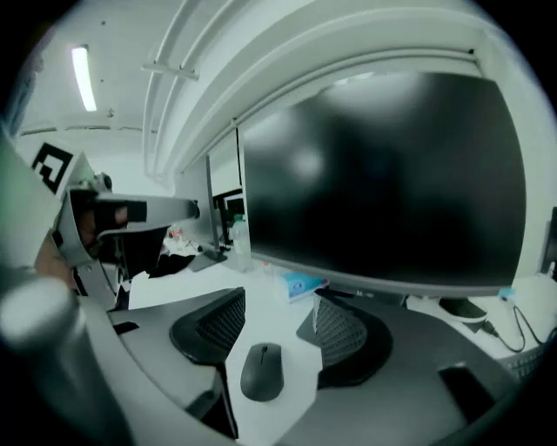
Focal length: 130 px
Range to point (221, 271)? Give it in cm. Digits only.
50.1
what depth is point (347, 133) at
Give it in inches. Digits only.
6.1
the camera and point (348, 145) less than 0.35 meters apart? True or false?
True.
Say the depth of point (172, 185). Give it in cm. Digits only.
199.4
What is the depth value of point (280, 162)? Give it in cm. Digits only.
23.3
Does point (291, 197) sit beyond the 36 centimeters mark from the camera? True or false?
False.
